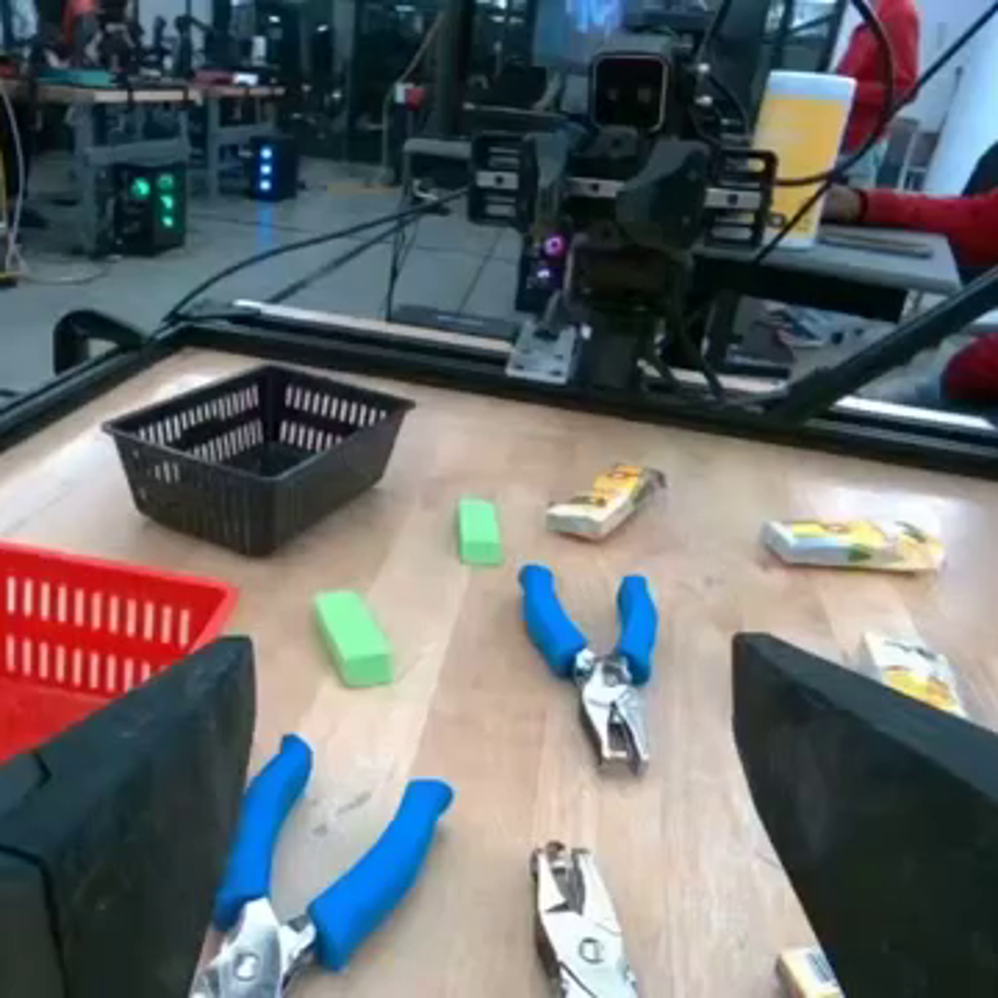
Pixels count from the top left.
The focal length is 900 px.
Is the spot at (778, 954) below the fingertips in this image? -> yes
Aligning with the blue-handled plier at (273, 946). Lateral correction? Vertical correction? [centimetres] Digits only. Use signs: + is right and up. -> (-4.7, -14.6)
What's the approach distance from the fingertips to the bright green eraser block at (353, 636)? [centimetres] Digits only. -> 25.6
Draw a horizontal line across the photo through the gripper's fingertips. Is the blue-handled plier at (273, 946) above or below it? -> below
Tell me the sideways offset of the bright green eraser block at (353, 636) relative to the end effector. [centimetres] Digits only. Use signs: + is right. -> -3.2
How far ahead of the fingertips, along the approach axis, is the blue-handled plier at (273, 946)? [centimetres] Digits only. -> 9.9
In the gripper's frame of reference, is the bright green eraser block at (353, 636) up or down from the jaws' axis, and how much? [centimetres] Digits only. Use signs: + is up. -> -13.1
